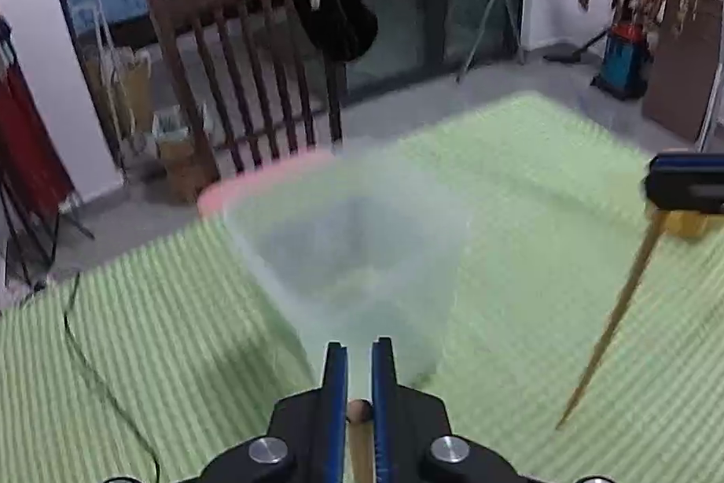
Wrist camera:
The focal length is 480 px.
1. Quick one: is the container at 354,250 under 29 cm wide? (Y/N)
Y
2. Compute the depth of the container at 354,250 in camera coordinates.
47.1 cm
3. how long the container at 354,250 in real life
21.1 cm
